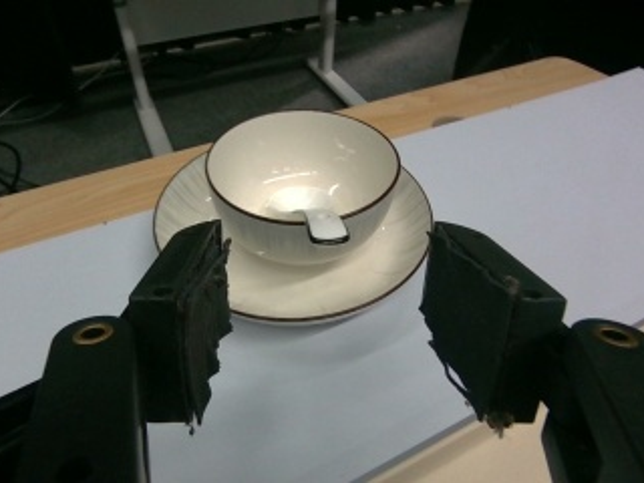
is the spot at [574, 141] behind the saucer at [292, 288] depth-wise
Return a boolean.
true
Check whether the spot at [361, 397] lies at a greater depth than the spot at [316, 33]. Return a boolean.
false
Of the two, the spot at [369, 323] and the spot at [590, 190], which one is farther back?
the spot at [590, 190]
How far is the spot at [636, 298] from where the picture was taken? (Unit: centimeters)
around 29.0 cm
